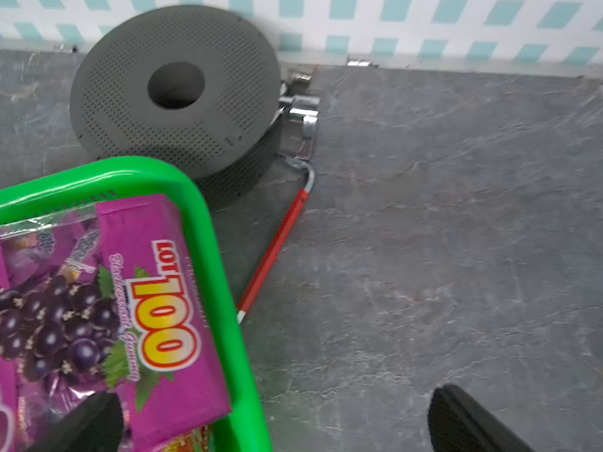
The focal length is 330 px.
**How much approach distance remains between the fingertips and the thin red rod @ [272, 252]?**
208 millimeters

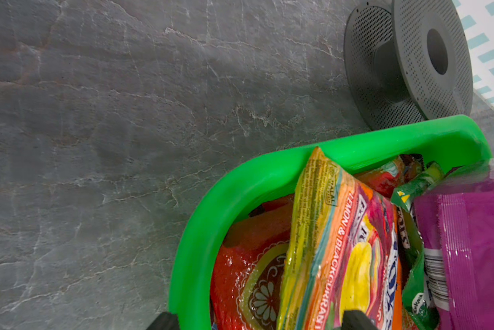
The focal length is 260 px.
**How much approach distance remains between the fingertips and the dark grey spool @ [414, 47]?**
256 millimeters

